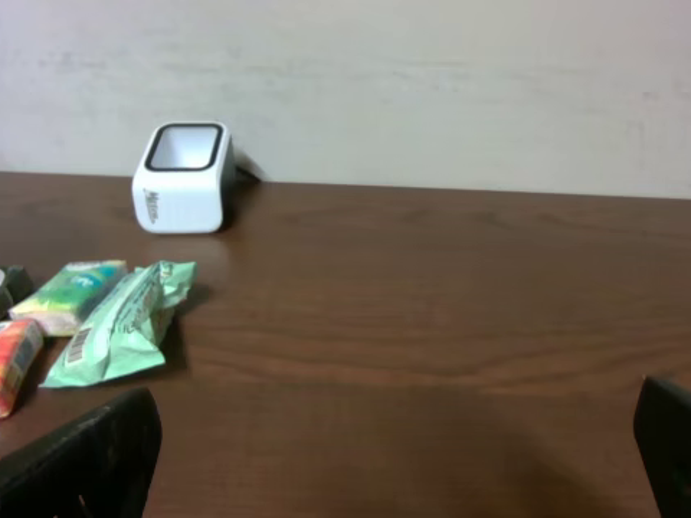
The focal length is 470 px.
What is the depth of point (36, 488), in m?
0.06
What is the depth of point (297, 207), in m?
0.55
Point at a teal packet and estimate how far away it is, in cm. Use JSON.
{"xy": [113, 347], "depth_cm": 29.8}
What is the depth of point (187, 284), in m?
0.36
